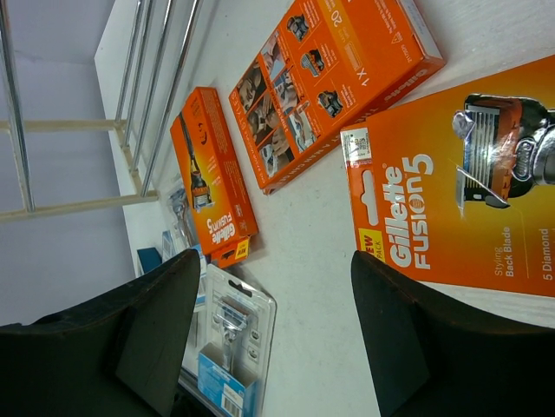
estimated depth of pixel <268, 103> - 11 in.
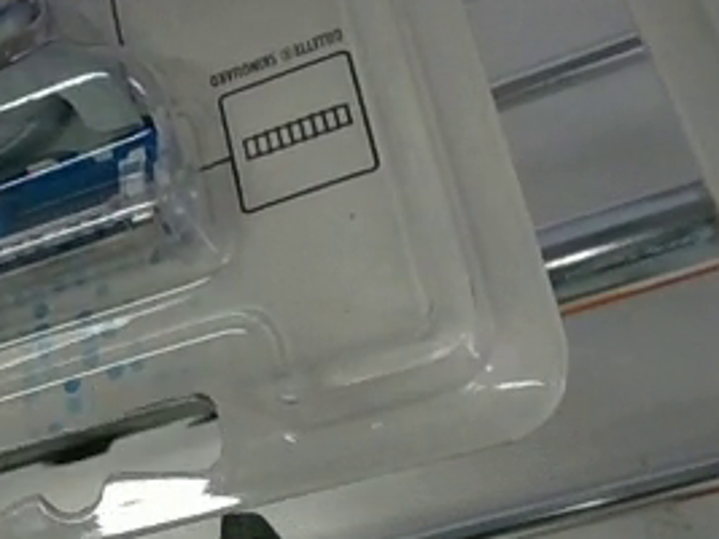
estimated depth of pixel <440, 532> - 12 in.
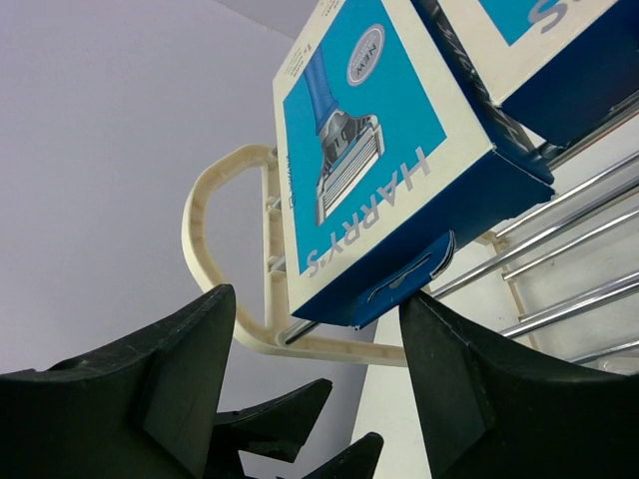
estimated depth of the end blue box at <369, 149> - 6 in.
